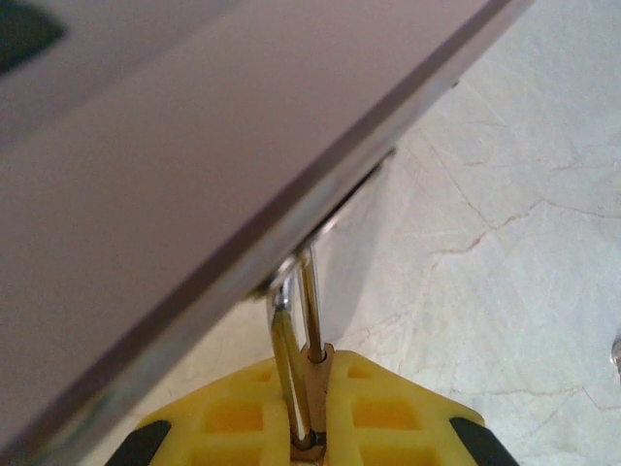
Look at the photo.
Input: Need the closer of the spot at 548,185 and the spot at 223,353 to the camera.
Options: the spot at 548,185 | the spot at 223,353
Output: the spot at 223,353
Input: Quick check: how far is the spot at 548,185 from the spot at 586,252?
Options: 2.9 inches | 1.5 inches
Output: 1.5 inches
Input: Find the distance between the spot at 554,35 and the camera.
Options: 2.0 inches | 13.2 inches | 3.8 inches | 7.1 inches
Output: 7.1 inches
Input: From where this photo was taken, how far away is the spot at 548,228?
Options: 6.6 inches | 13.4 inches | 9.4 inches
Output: 6.6 inches
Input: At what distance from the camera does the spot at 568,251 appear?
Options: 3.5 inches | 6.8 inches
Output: 6.8 inches
